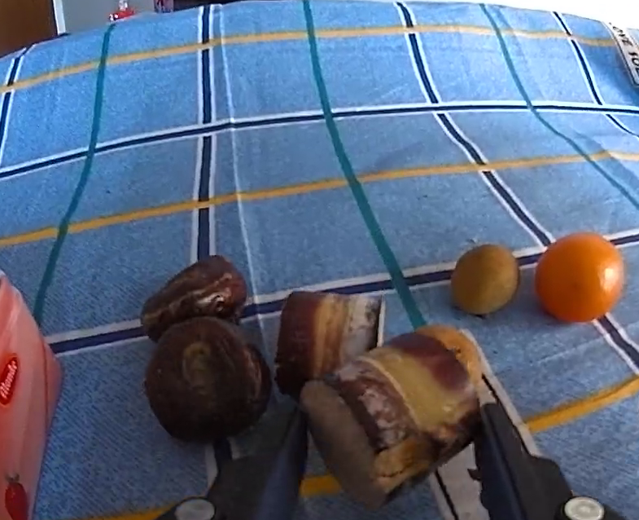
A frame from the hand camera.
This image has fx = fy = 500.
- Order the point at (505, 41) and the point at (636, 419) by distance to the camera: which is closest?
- the point at (636, 419)
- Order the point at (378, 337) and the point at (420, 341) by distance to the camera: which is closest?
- the point at (420, 341)
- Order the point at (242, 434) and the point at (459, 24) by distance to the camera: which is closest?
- the point at (242, 434)
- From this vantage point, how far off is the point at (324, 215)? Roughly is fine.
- 0.24 m
